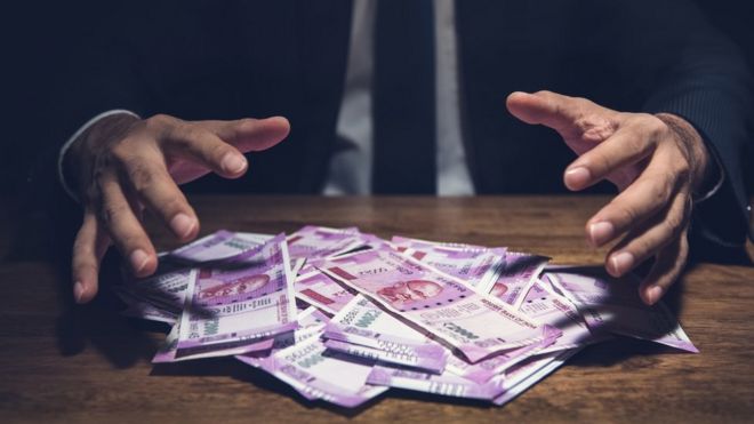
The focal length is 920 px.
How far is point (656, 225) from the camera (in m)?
0.61
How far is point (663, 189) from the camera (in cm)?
60.8
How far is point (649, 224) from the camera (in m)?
0.61
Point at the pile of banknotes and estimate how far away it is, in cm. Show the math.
Position in the image: (384, 313)
Opposite edges: (119, 295), (686, 336)
Span in pixels = sqrt((686 - 119)^2 + (336 - 295)^2) = 568 px
Real span: about 38.0 cm
Distance = focal length * real span / span in pixels = 920 * 38.0 / 568 = 61.5 cm
